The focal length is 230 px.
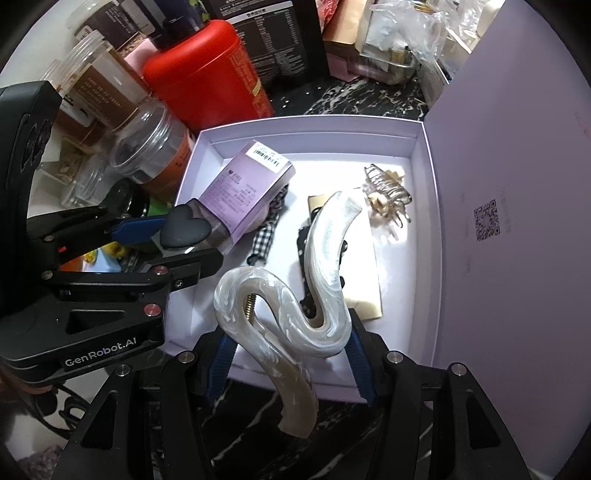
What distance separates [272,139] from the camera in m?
0.213

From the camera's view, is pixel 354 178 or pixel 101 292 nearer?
pixel 101 292

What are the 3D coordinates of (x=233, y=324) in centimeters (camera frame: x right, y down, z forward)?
(-2.4, 3.1, 9.0)

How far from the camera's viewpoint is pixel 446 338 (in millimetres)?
107

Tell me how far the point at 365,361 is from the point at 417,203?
165 millimetres

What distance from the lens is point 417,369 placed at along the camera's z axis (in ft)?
0.208

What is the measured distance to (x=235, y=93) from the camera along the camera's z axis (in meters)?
0.178

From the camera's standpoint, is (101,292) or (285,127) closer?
(101,292)

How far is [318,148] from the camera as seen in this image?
0.218m

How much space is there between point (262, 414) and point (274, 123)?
0.923 feet

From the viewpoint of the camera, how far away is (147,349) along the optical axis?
0.235 ft

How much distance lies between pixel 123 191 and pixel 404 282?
29.0cm

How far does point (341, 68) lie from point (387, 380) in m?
0.338

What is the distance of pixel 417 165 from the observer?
179 mm

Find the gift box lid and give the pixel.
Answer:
(517, 222)

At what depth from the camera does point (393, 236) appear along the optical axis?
190 millimetres

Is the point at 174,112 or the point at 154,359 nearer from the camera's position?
the point at 174,112

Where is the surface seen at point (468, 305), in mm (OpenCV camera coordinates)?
(96, 29, 93)
